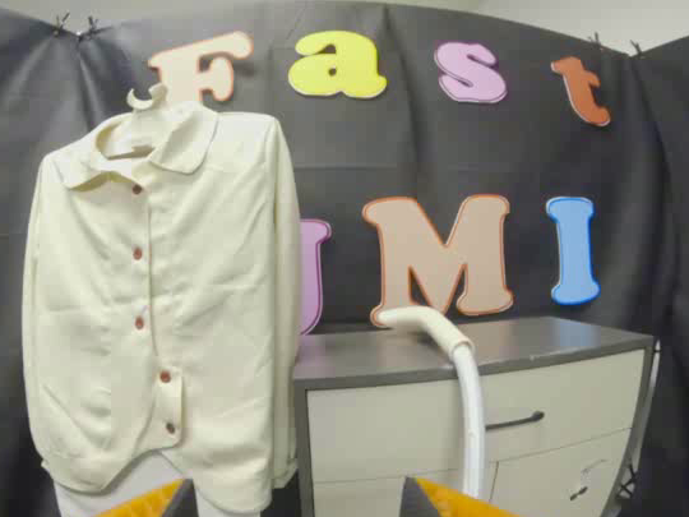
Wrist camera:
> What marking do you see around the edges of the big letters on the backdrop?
A contrasting outline.
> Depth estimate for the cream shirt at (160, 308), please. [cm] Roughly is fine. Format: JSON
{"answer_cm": 49}
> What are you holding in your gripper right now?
Nothing.
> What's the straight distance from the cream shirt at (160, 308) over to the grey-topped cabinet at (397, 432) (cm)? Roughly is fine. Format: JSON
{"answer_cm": 35}
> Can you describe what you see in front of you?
A cream long-sleeved shirt hangs beside a cabinet with a white tube-like object over its top, in front of a black cloth backdrop decorated with large colorful letters.
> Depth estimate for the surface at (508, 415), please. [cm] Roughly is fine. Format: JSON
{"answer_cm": 48}
